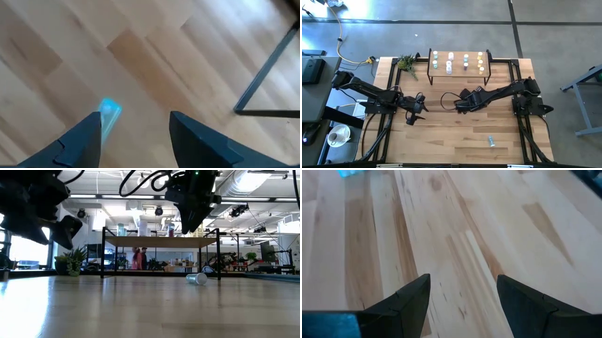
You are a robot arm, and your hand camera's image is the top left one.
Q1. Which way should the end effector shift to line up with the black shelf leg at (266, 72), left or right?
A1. Right, that's it.

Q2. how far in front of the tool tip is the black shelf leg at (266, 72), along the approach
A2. About 20.7 cm along the axis.

